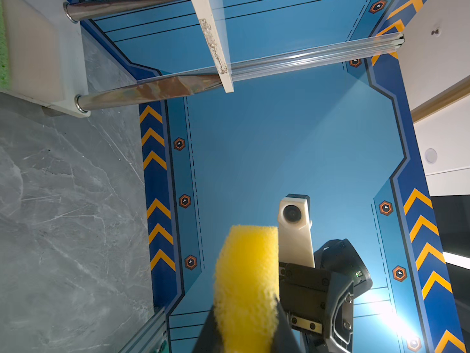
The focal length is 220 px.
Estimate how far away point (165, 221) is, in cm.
75.9
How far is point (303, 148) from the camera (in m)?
0.761
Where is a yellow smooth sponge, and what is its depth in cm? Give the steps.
Location: (246, 297)
Opposite edges: (214, 298), (278, 298)
Span in the image = 278 - 214 = 64 px
Physical span: about 2.3 cm
Distance from the camera = focal length * physical span / span in the image = 220 * 2.3 / 64 = 7.9 cm
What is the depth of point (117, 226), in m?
0.550
